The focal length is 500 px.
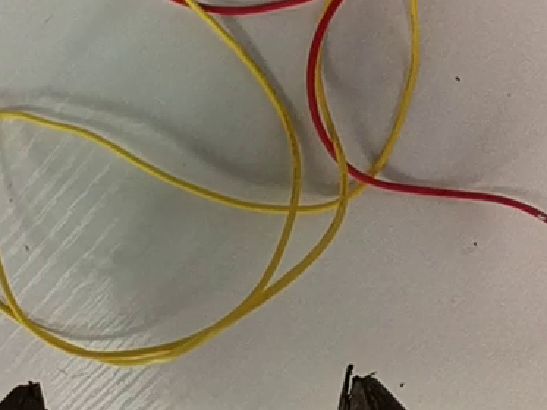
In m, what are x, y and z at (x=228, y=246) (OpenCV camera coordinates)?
(-0.012, 0.011, 0.130)

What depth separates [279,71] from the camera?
0.125 m

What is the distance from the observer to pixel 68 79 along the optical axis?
12.4cm

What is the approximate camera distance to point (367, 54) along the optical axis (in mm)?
125

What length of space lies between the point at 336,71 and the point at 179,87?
0.041 m

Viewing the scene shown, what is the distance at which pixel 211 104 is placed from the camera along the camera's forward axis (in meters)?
0.126

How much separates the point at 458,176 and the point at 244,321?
68mm

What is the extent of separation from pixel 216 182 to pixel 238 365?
0.166 feet

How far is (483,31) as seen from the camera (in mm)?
124

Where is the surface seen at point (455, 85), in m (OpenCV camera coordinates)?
(0.049, -0.030, 0.126)

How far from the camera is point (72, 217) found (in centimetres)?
12.8

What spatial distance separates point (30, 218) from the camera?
0.128m

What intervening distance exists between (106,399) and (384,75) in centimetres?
11.9

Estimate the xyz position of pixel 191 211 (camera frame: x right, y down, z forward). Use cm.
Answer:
(-2.1, 0.2, 12.9)

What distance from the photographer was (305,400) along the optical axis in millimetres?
135

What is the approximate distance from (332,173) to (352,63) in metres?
0.029

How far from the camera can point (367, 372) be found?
0.441ft

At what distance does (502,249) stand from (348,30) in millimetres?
73
